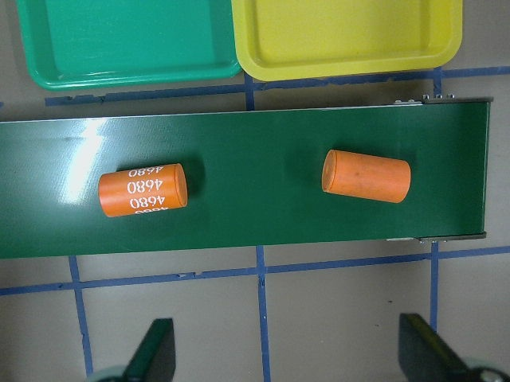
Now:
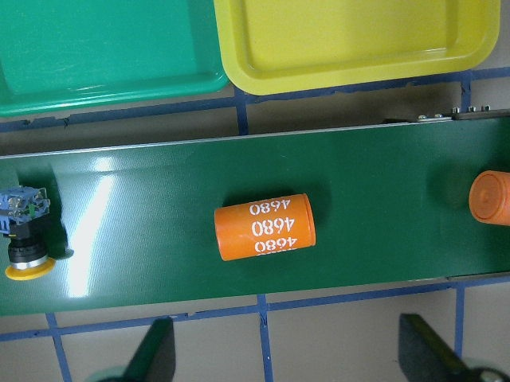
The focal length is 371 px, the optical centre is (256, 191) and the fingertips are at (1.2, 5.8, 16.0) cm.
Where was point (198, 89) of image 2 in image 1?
[213, 75]
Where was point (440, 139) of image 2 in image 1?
[410, 119]
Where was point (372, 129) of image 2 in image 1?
[349, 109]
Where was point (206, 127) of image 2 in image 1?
[218, 108]
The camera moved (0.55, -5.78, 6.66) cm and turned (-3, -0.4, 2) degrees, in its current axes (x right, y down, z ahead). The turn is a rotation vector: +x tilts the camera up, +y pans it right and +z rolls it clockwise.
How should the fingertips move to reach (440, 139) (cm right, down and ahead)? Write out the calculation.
Same point in image 1: (410, 119)
Lens distortion: small
Without the rotation = (410, 119) rotated by (3, 0.4, -2) degrees = (412, 93)
Parallax in y = 93 − 139 = -46 px
Pixels from centre = 93 − 191 = -98 px
Depth = (focal length × move down − pixels from centre × move ahead) / parallax = (371 × (-5.78) − (-98) × 6.66) / (-46) = (-2144.38 − (-652.68)) / (-46) = -1491.7 / (-46) = 32.4 cm
Right of the camera = (x − centre x) × depth / focal length = (440 − 256) × 32.4 / 371 = 16.1 cm
Down from the camera = (y − centre y) × depth / focal length = (139 − 191) × 32.4 / 371 = -4.5 cm
From the fingertips = (right, down, depth) − fingertips = (16.1, -4.5, 32.4) − (1.2, 5.8, 16.0) = (14.9, -10.3, 16.4) cm
Between the fingers? no
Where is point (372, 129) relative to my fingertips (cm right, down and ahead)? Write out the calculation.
Same point in image 1: (349, 109)
Lens distortion: small
Without the rotation = (349, 109) rotated by (3, 0.4, -2) degrees = (350, 85)
Parallax in y = 85 − 129 = -44 px
Pixels from centre = 85 − 191 = -106 px
Depth = (focal length × move down − pixels from centre × move ahead) / parallax = (371 × (-5.78) − (-106) × 6.66) / (-44) = (-2144.38 − (-705.96)) / (-44) = -1438.42 / (-44) = 32.7 cm
Right of the camera = (x − centre x) × depth / focal length = (372 − 256) × 32.7 / 371 = 10.2 cm
Down from the camera = (y − centre y) × depth / focal length = (129 − 191) × 32.7 / 371 = -5.5 cm
From the fingertips = (right, down, depth) − fingertips = (10.2, -5.5, 32.7) − (1.2, 5.8, 16.0) = (9.0, -11.3, 16.7) cm
Between the fingers? no
